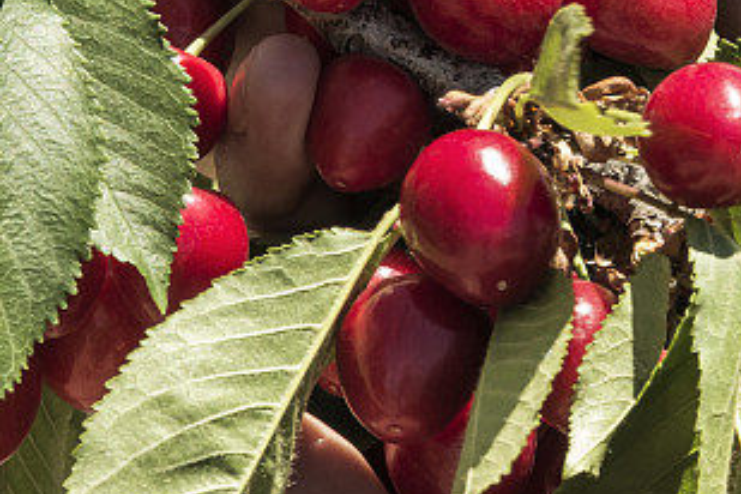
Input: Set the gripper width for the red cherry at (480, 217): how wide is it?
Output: Approx. 0.023 m
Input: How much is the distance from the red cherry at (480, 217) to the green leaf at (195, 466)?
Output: Approx. 0.050 m
